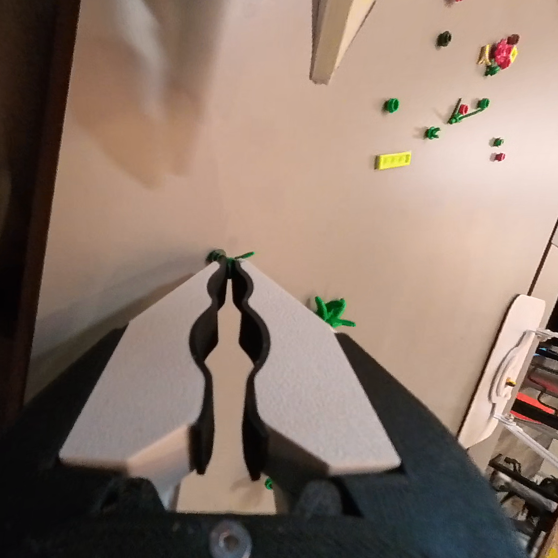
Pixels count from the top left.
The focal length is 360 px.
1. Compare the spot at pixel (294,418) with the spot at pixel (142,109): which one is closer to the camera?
the spot at pixel (294,418)
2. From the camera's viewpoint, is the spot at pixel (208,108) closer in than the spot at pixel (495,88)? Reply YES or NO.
YES
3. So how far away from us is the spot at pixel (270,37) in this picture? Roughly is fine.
around 16cm
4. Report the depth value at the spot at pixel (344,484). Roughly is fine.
around 6cm
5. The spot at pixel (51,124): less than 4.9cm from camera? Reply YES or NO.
NO
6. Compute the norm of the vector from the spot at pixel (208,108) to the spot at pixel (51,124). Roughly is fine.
around 6cm
